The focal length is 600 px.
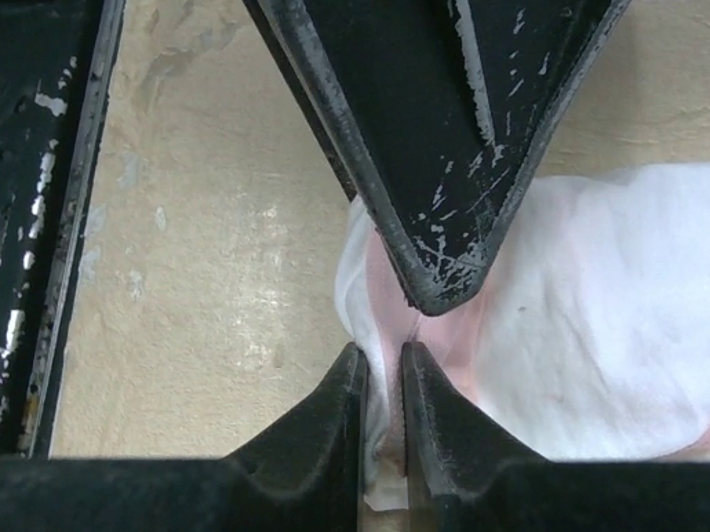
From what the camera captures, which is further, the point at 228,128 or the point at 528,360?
the point at 228,128

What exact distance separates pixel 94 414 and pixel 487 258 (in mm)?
119

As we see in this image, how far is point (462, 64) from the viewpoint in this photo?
90mm

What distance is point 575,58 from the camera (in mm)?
95

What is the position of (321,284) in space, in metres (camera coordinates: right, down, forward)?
(-0.009, 0.005, 0.170)

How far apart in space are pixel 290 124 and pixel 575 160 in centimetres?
8.6

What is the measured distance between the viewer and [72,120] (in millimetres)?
198

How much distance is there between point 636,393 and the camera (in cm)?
13.1

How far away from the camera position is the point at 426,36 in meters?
0.087

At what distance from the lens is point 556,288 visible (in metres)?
0.144

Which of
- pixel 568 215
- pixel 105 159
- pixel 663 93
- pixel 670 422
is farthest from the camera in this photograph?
pixel 105 159

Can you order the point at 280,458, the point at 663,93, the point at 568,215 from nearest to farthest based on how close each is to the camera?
the point at 280,458 < the point at 568,215 < the point at 663,93

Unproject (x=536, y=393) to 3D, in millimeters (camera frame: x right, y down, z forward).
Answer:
(43, 30, 139)

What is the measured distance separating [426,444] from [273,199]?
4.46 inches

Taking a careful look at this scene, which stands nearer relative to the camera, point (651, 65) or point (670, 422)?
point (670, 422)

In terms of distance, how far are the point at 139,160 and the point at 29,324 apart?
5.9 cm

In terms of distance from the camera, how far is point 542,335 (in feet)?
0.465

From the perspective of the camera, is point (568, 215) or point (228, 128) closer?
point (568, 215)

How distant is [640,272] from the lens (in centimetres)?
14.4

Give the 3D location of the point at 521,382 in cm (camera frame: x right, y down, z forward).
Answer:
(4.0, 2.8, 14.0)

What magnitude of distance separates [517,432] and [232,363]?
0.079 metres

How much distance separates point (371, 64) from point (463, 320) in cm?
7.7

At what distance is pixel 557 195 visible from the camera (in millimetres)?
157
